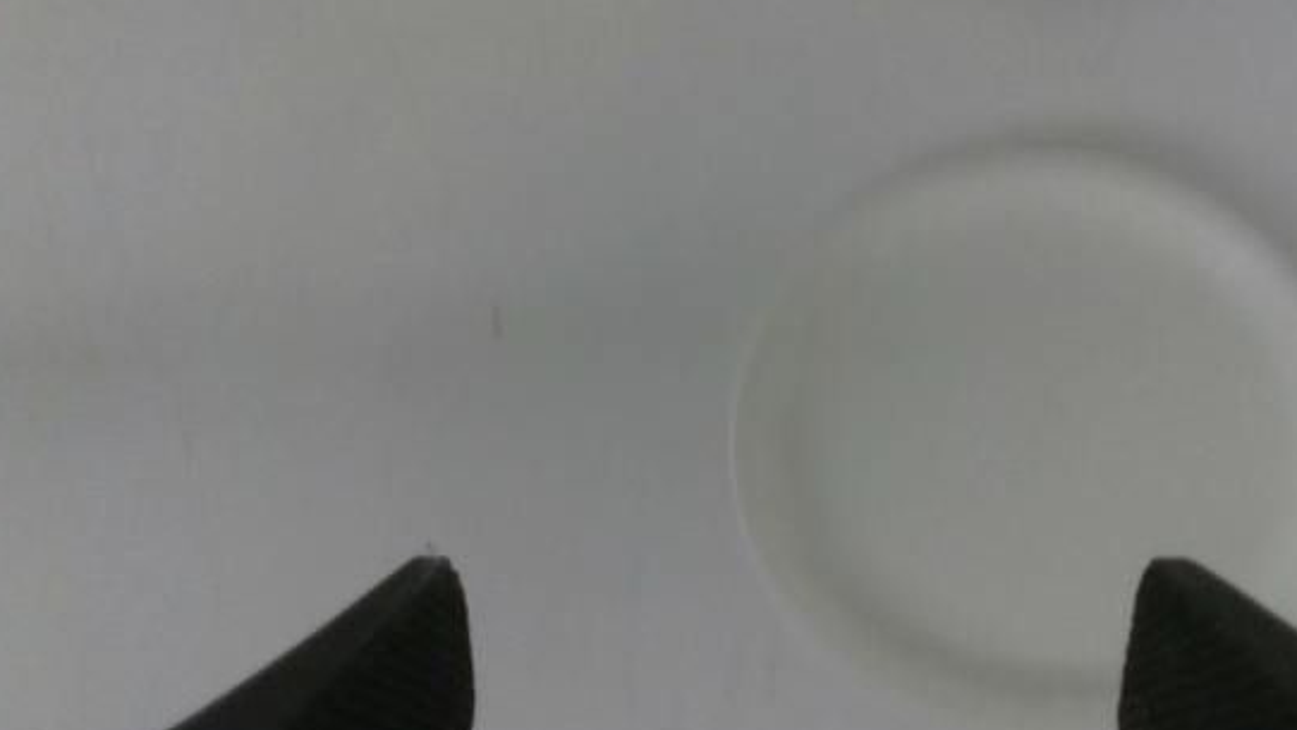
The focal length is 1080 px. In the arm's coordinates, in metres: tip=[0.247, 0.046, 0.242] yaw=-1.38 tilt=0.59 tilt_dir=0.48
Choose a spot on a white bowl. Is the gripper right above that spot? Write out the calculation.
White bowl: at (1051, 412)
Spot straight below the gripper: (894, 608)
Gap right in the picture: about 0.049 m
Gap up in the picture: about 0.061 m
Picture right, in the arm's axes = (cos(yaw), sin(yaw)) = (cos(-1.38), sin(-1.38)) = (0.190, -0.982)
Picture up, in the arm's axes = (-sin(yaw), cos(yaw)) = (0.982, 0.190)
Move = gap right * picture right + gap up * picture up = 0.049 * (0.190, -0.982) + 0.061 * (0.982, 0.190) = (0.069, -0.037) m
Goal = tip + move = (0.247, 0.046) + (0.069, -0.037) = (0.316, 0.009) m
Length of the move = sqrt(0.069^2 + (-0.037)^2) = 0.078 m
Lined up (within 0.02 m)? 0.078 >= 0.02, so no
